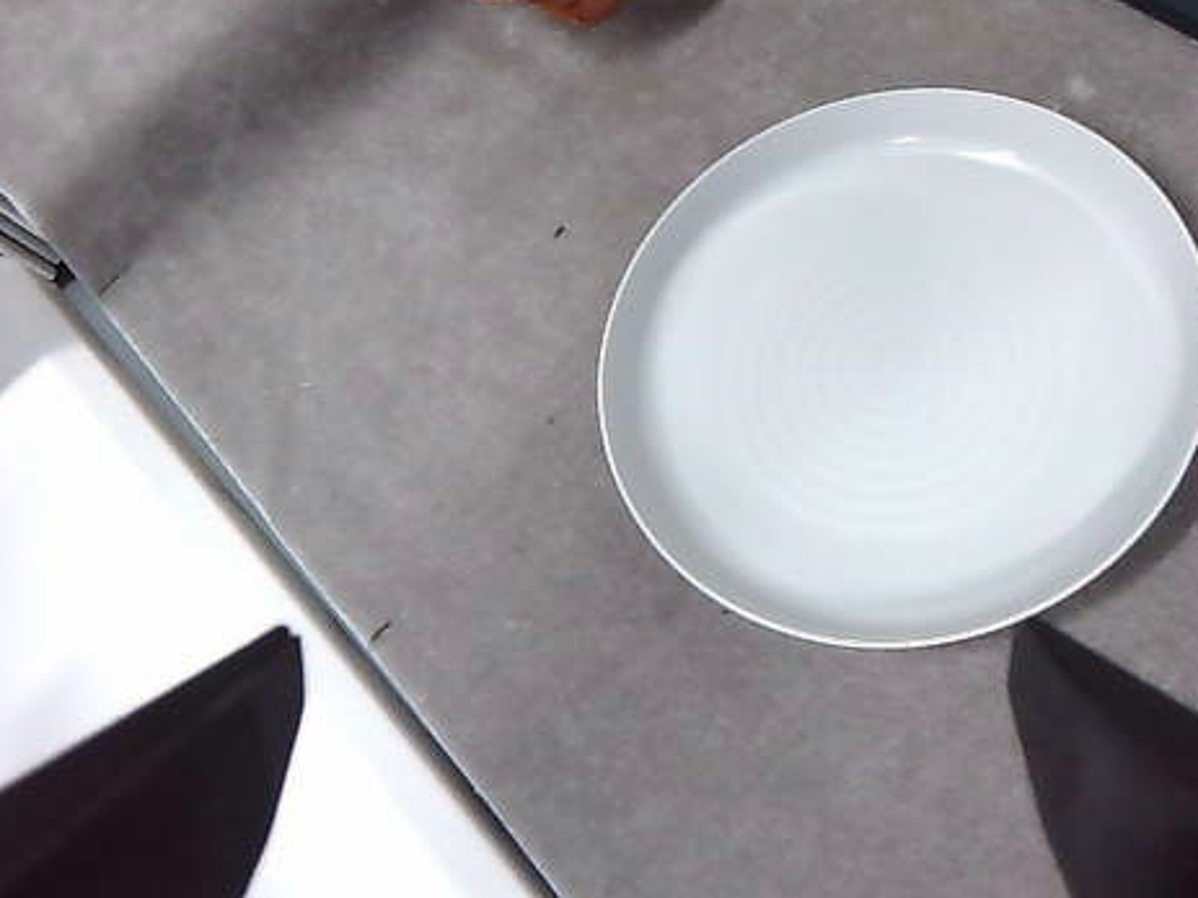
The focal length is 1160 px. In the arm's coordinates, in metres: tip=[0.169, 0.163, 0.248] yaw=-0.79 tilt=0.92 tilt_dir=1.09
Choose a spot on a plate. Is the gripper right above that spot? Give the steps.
Plate: at (909, 342)
Spot straight below the gripper: (967, 873)
Offset right in the image ≈ 0.001 m
Offset up in the image ≈ 0.155 m
Image right, in the arm's axes = (cos(yaw), sin(yaw)) = (cos(-0.79), sin(-0.79)) = (0.704, -0.710)
Image up, in the arm's axes = (-sin(yaw), cos(yaw)) = (0.710, 0.704)
Move = offset right × image right + offset up × image up = 0.001 × (0.704, -0.710) + 0.155 × (0.710, 0.704) = (0.111, 0.108) m
Target = tip + move = (0.169, 0.163) + (0.111, 0.108) = (0.280, 0.271) m
Distance to move = √(0.111² + 0.108²) = 0.155 m
Lined up (within 0.02 m)? 0.155 ≥ 0.02, so no
